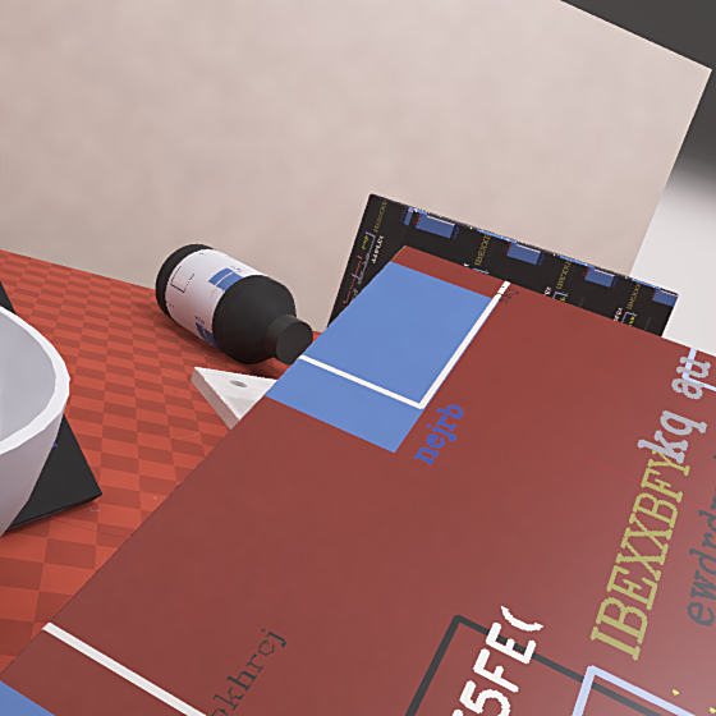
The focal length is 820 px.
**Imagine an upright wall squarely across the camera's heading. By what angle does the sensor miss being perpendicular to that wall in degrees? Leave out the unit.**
78

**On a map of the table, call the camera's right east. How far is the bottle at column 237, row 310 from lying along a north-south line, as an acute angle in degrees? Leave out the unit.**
48

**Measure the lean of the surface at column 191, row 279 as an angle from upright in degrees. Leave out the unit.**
22

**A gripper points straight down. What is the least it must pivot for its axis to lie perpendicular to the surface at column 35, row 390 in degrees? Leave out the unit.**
84

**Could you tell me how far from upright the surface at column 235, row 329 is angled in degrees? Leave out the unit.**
8

